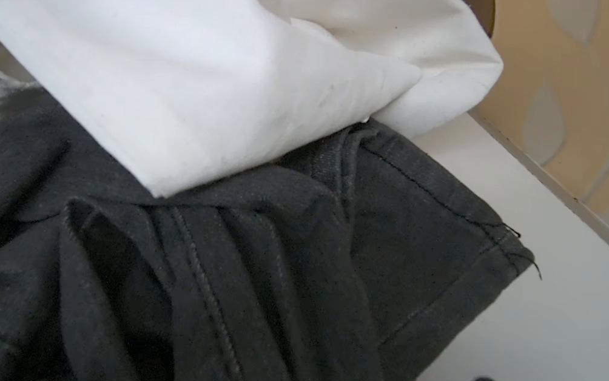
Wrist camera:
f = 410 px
| nearest to cam (the spot at <559, 125>|the white shirt @ <174, 56>) | The white shirt @ <174, 56>. |
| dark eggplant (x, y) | Dark eggplant not visible. |
| the dark garment @ <238, 320> camera range | 4.2 inches. |
